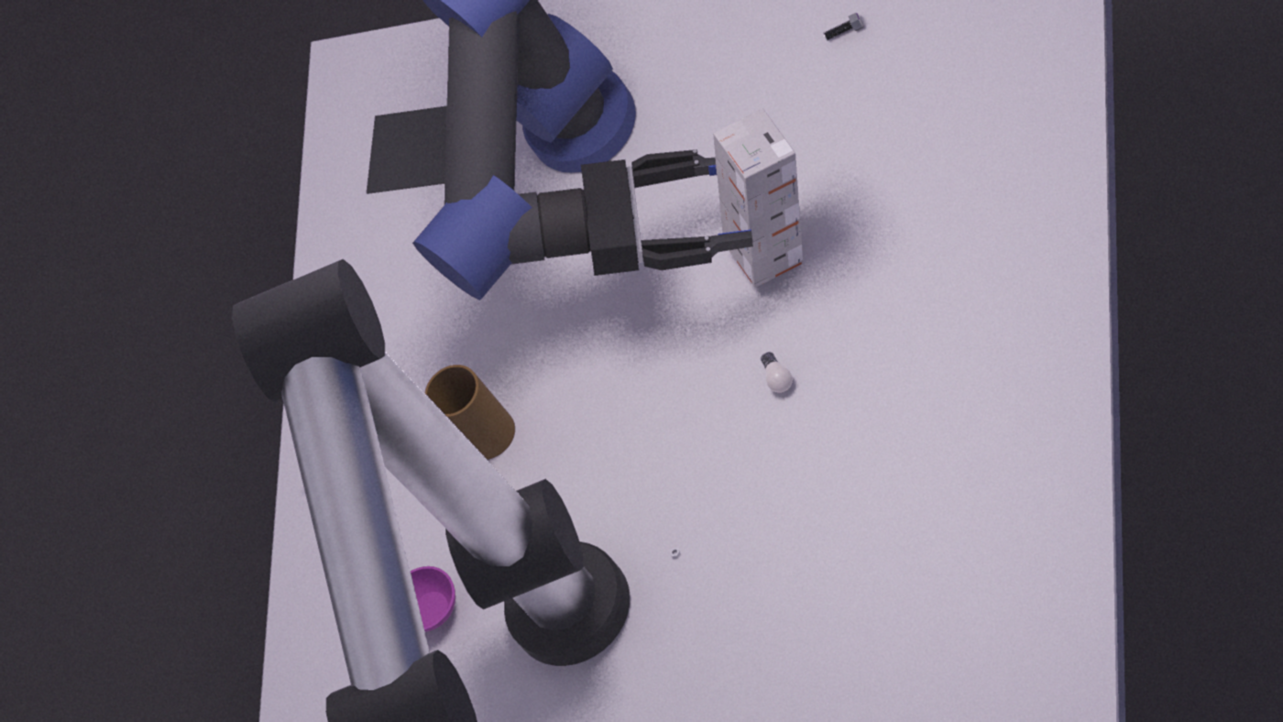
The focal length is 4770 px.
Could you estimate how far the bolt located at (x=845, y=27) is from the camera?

In this image, the depth of the bolt located at (x=845, y=27) is roughly 5.53 m.

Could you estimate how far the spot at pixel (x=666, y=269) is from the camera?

In this image, the depth of the spot at pixel (x=666, y=269) is roughly 5.30 m.

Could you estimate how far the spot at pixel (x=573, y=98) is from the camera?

In this image, the depth of the spot at pixel (x=573, y=98) is roughly 5.49 m.

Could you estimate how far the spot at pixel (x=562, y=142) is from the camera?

In this image, the depth of the spot at pixel (x=562, y=142) is roughly 5.57 m.

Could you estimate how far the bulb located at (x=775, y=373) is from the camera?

In this image, the depth of the bulb located at (x=775, y=373) is roughly 5.32 m.

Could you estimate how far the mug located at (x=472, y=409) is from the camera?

In this image, the depth of the mug located at (x=472, y=409) is roughly 5.36 m.

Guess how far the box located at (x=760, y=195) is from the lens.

The distance between the lens and the box located at (x=760, y=195) is 5.26 m.

